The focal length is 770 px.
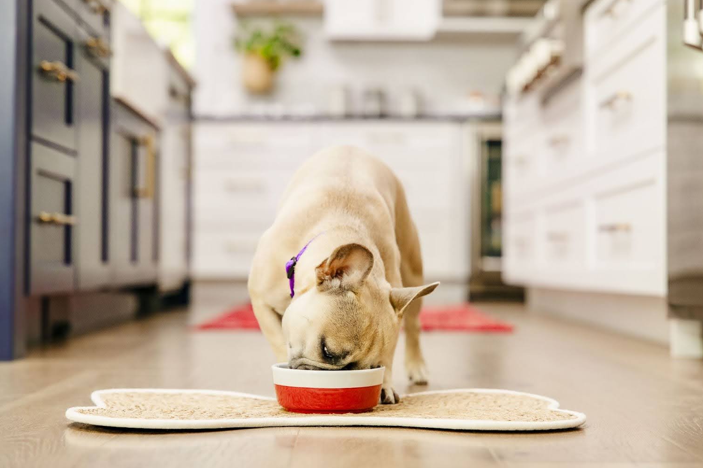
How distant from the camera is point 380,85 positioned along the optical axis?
6.11 m

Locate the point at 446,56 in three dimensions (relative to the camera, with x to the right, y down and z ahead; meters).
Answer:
(0.76, -1.42, 6.14)

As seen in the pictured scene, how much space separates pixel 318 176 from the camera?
73.5 inches

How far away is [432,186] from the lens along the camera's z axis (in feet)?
17.3

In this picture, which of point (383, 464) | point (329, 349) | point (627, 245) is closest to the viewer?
point (383, 464)

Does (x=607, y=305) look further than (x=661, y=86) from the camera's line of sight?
Yes

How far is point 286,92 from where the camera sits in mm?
6082

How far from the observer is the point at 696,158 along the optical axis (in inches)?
91.7

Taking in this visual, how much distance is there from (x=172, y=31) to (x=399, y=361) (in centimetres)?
468

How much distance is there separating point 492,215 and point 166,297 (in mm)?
2244

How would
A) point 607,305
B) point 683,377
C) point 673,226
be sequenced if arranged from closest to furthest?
point 683,377 < point 673,226 < point 607,305

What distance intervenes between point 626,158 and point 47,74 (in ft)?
6.55

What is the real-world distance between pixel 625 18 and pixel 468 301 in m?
2.74

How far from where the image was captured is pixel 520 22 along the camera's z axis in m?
5.73

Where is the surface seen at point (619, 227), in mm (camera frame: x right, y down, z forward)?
(984, -25, 2823)

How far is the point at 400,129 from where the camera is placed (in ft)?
17.3

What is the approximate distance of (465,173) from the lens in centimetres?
527

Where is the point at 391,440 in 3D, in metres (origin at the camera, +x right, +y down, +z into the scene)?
(0.06, 0.33, 1.23)

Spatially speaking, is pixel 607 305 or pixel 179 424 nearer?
pixel 179 424

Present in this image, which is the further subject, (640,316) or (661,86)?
(640,316)

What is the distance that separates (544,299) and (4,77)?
10.9ft

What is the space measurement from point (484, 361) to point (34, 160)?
58.2 inches

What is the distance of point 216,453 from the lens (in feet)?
3.71
